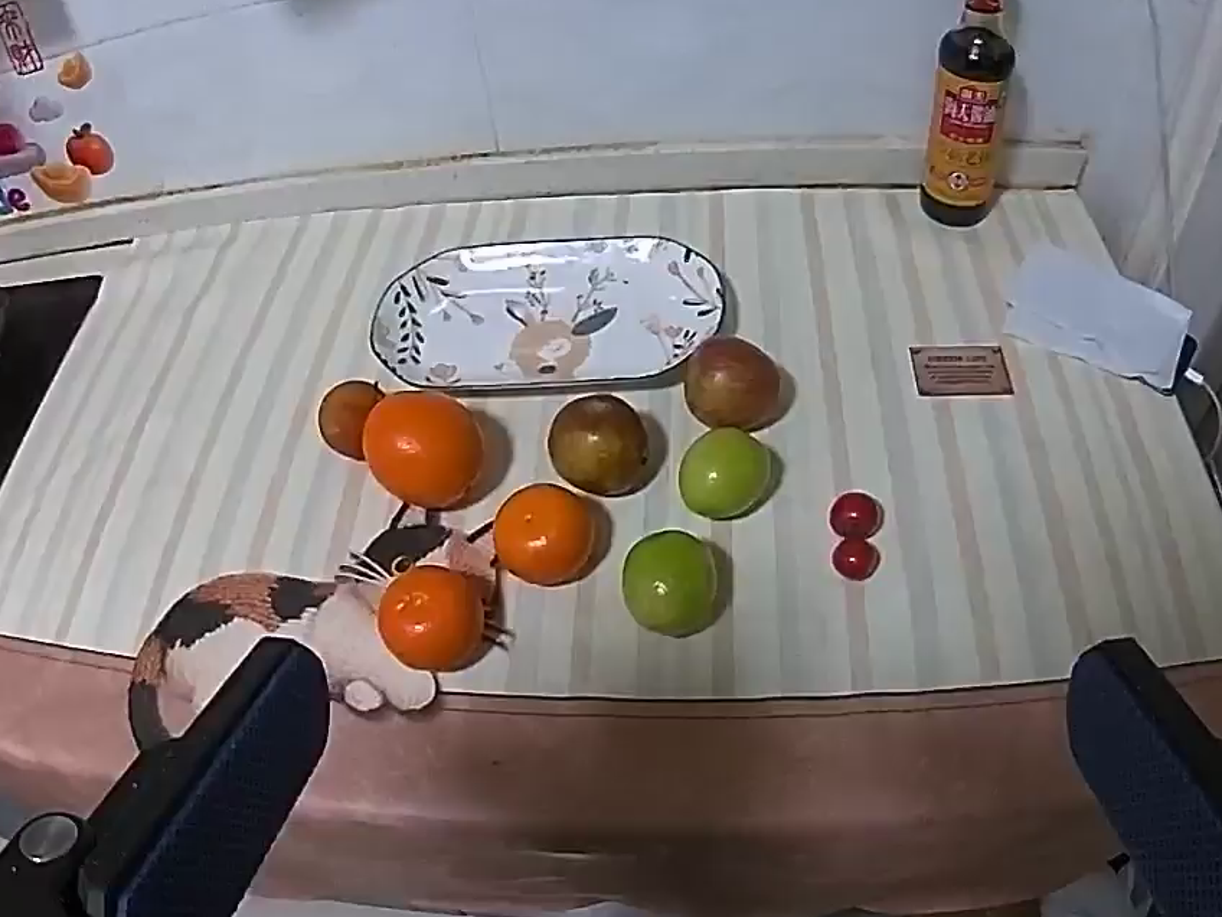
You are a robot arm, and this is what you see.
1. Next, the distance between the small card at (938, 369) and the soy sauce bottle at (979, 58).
245 millimeters.
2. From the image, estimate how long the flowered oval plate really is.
276 millimeters.
